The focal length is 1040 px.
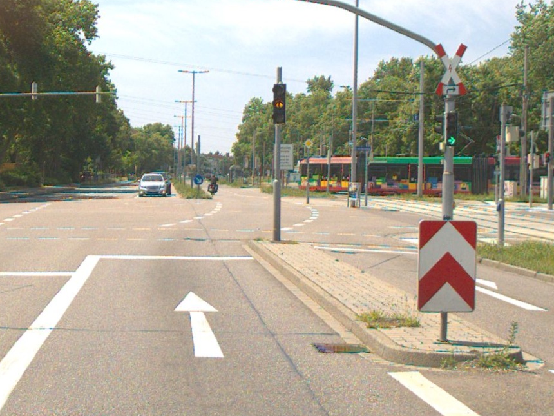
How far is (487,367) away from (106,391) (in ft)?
10.4

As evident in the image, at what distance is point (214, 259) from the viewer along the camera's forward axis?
60.1ft

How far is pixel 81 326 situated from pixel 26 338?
2.78 feet

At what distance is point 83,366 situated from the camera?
8.22m

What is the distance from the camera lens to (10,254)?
746 inches

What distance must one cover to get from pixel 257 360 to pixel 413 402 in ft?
5.84

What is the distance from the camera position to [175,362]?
8.46 meters

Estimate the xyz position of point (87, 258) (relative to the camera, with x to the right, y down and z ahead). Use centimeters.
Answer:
(-339, 86, 1838)

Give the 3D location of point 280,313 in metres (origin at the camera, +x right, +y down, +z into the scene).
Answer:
(0.04, 1.12, 11.60)

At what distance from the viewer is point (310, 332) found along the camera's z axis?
10274 millimetres

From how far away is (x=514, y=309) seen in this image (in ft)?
41.2

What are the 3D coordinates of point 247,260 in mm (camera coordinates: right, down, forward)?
(-544, 884, 18596)

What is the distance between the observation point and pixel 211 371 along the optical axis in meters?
8.21

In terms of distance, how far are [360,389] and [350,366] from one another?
1.02 metres

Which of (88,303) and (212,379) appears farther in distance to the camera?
(88,303)

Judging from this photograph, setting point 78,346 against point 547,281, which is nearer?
point 78,346

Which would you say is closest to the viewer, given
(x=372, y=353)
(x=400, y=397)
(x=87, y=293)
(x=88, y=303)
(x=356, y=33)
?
(x=400, y=397)

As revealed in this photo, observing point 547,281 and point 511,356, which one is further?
point 547,281

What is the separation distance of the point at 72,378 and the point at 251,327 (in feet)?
10.0

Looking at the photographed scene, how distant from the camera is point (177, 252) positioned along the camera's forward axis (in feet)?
65.8

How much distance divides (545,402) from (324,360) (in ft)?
6.43

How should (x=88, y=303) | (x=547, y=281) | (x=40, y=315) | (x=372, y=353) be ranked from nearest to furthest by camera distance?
(x=372, y=353)
(x=40, y=315)
(x=88, y=303)
(x=547, y=281)

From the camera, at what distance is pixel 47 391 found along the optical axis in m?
7.28
